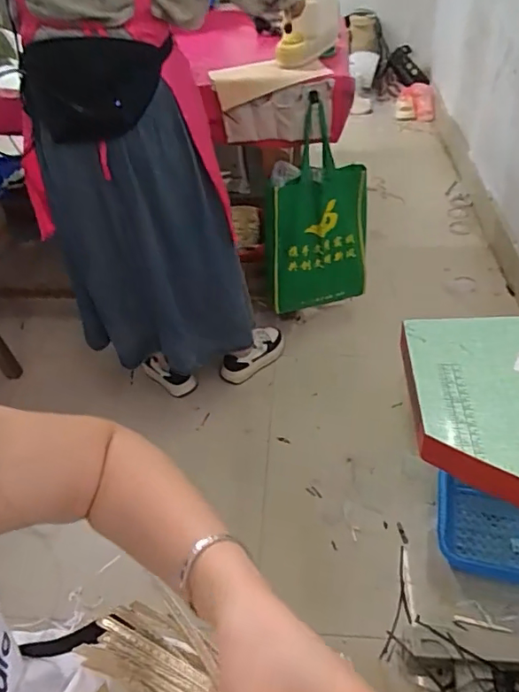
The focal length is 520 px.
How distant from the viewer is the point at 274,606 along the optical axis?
0.266 m

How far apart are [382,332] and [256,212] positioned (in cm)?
61.3

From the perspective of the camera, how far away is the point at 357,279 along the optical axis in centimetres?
156.1

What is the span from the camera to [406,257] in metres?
2.012

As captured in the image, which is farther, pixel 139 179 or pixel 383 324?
pixel 383 324

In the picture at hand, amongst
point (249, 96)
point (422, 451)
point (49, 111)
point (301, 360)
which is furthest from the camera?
point (301, 360)

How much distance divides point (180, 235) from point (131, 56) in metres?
0.337

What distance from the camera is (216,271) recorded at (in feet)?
3.717

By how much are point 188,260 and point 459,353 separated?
71.3 centimetres

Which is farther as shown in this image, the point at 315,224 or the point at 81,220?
the point at 315,224

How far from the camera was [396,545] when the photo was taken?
1.155 m

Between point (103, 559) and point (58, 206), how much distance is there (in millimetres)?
779

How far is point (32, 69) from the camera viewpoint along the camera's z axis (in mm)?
934

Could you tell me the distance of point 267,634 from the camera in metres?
0.245

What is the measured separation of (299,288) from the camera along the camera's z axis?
154.7 cm

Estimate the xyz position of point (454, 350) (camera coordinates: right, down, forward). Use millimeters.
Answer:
(205, 5, 545)

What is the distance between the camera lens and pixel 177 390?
160.5 cm

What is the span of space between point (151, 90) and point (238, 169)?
1314 mm

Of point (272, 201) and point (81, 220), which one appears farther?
point (272, 201)

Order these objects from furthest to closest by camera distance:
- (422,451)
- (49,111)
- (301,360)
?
1. (301,360)
2. (49,111)
3. (422,451)

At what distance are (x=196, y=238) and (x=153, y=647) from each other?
31.12 inches

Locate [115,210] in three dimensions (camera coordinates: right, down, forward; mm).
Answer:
(-298, -282, 1074)

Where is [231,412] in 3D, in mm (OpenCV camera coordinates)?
(-82, 198, 1531)
